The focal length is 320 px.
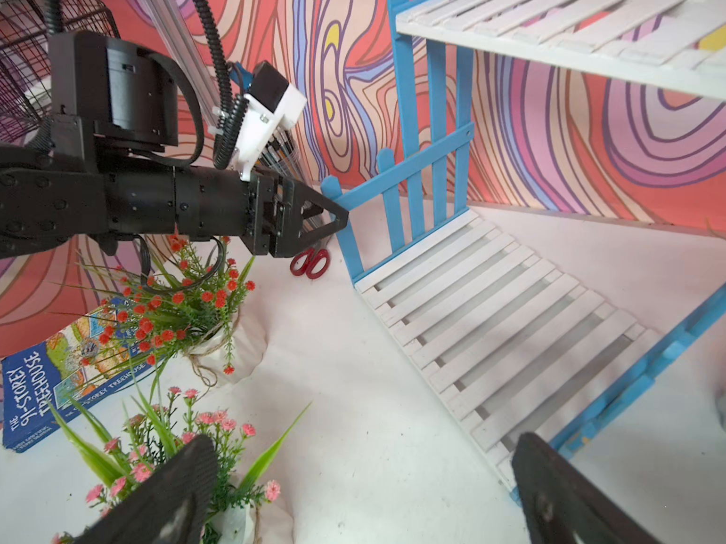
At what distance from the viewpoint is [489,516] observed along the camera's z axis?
26.7 cm

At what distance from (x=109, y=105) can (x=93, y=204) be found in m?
0.063

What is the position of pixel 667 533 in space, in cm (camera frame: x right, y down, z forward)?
(23.7, 19.0, 24.3)

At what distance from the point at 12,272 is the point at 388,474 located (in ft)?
1.896

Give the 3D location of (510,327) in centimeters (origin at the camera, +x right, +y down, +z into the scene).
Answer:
(17.0, 5.9, 36.2)

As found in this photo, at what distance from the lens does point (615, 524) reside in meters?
0.062

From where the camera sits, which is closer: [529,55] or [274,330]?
[529,55]

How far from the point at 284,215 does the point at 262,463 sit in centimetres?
18.1

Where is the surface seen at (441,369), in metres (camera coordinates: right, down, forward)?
(0.085, 0.099, 0.344)

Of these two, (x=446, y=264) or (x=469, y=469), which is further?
(x=446, y=264)

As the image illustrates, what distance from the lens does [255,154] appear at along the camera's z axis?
28.5 centimetres

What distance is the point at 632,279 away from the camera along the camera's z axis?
1.248ft

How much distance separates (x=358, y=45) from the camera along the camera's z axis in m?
0.476

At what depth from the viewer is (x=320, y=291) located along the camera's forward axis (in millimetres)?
472

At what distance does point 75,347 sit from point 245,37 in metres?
0.532

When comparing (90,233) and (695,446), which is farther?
(695,446)

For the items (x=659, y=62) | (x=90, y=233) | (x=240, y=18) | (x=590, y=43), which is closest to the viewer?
(x=659, y=62)

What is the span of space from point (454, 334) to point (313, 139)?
0.457 metres

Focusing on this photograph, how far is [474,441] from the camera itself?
296mm

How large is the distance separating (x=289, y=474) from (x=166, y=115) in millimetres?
323

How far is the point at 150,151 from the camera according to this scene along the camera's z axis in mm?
243

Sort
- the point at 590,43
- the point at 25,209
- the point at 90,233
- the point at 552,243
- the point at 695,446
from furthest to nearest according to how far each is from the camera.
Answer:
1. the point at 552,243
2. the point at 695,446
3. the point at 90,233
4. the point at 25,209
5. the point at 590,43

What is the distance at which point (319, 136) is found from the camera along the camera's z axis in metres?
0.620
